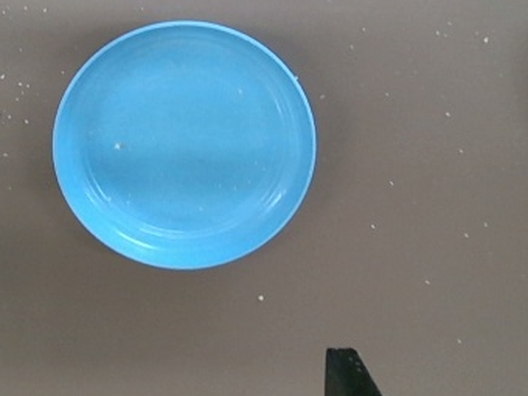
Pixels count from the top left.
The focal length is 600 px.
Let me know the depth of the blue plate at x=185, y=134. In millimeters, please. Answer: approx. 468 mm
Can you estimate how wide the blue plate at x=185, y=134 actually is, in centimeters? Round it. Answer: approx. 20 cm
